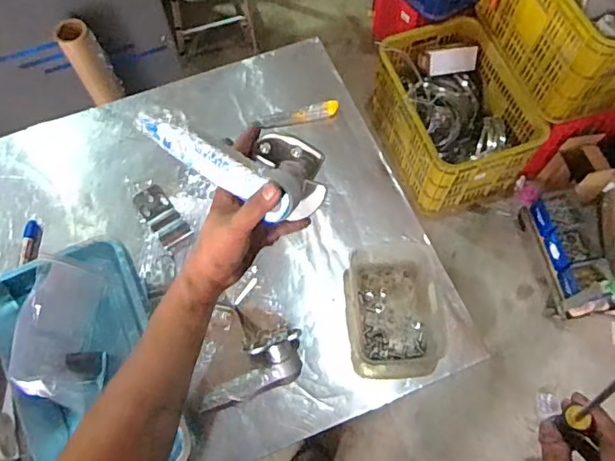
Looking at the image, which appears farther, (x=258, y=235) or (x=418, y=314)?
(x=418, y=314)

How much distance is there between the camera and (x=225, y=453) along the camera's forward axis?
817 mm

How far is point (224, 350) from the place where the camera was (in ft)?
2.875

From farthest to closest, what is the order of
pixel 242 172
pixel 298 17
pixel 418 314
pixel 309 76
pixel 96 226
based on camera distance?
1. pixel 298 17
2. pixel 309 76
3. pixel 96 226
4. pixel 418 314
5. pixel 242 172

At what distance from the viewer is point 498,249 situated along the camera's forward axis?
1.716 metres

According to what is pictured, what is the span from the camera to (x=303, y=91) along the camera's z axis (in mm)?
1085

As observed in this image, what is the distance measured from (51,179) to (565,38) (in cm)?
131.0

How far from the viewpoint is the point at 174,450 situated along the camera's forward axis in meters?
0.739

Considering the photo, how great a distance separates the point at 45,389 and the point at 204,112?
595mm

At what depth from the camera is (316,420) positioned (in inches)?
33.16

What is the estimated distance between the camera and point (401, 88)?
1.686 metres

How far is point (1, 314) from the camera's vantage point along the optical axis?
0.824 m

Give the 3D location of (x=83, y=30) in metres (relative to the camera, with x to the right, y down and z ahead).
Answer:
(-0.603, -0.538, 1.424)

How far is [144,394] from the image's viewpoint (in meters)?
0.495

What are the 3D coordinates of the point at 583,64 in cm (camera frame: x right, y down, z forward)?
(71.4, -43.0, 137.0)

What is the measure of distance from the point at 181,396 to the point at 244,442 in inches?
13.56

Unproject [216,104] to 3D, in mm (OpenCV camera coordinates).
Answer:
(-184, -254, 1071)

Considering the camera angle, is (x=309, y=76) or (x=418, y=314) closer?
(x=418, y=314)

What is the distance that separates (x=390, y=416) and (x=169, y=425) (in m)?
1.133

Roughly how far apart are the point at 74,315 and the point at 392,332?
505mm

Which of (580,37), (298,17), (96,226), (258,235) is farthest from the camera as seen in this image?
(298,17)

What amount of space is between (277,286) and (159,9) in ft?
3.469

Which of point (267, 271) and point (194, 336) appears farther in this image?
point (267, 271)
